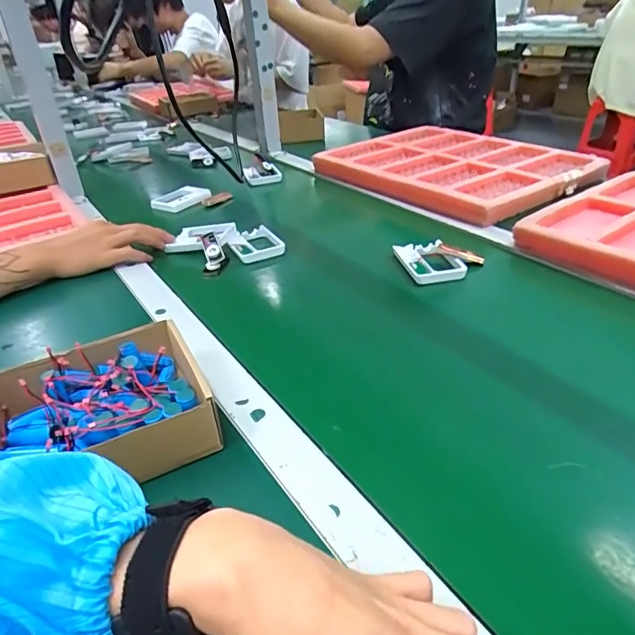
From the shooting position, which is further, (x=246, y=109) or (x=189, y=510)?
(x=246, y=109)

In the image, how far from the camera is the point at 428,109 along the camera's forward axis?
1314 millimetres

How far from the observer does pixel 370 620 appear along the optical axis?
0.20m

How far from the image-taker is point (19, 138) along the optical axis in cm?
156.5

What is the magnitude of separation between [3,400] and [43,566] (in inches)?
11.08

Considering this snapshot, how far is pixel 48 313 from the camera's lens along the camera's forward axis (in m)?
0.62

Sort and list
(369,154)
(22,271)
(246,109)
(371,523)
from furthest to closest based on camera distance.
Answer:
1. (246,109)
2. (369,154)
3. (22,271)
4. (371,523)

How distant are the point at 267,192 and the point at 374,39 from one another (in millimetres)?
463

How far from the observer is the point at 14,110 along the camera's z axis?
2271 mm

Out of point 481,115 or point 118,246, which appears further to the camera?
point 481,115

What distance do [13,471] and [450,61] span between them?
1305 mm

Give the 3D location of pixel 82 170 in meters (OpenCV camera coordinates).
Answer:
(-0.585, -0.366, 1.250)

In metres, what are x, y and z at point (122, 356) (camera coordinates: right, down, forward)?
(-0.170, 0.034, 0.437)

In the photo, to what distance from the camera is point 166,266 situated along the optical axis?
2.364 feet

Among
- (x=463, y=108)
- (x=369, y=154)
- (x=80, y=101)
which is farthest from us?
(x=80, y=101)

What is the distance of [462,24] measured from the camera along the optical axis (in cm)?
116.8

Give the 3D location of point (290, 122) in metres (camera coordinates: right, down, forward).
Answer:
(-0.067, -0.480, 1.237)

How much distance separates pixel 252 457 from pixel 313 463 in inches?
1.89

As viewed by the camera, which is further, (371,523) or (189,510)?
(371,523)

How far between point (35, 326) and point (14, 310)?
0.05 meters

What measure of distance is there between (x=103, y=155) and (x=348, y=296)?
33.26 inches

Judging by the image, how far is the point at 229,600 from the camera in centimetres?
19.3

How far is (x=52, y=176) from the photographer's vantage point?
0.99 meters
